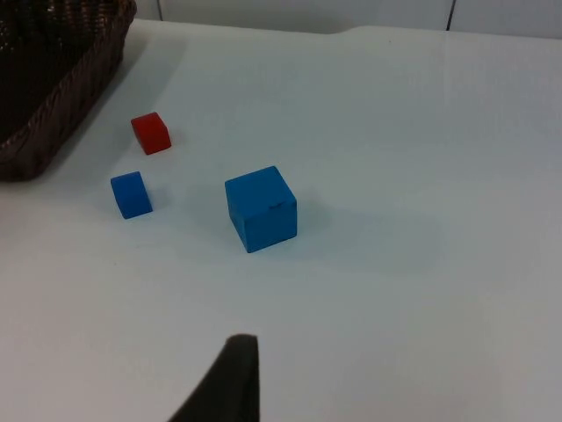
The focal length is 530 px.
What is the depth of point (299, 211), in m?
0.515
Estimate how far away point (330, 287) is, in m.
0.458
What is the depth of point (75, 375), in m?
0.410
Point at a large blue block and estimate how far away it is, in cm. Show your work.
Position in the image: (261, 208)
Opposite edges: (251, 172), (275, 244)
Size in pixels = √((275 - 251)² + (244 - 172)²) = 76 px
True size ≈ 6.8 cm
Depth = focal length · true size / size in pixels = 530 · 6.8 / 76 = 47.4 cm
